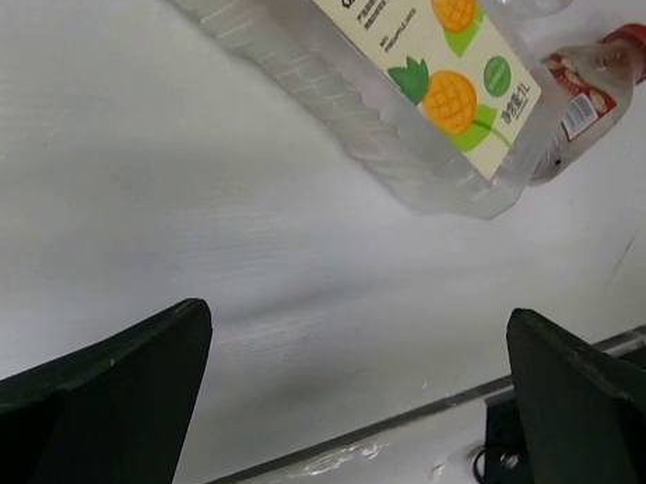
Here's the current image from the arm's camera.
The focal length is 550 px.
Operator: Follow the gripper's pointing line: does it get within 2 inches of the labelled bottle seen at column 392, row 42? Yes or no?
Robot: Yes
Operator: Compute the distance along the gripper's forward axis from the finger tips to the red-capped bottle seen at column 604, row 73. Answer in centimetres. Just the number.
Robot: 22.5
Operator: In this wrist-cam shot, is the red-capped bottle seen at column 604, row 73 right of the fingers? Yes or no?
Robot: Yes
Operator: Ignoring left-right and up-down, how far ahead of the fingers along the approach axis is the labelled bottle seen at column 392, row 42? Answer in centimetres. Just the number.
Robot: 10.8
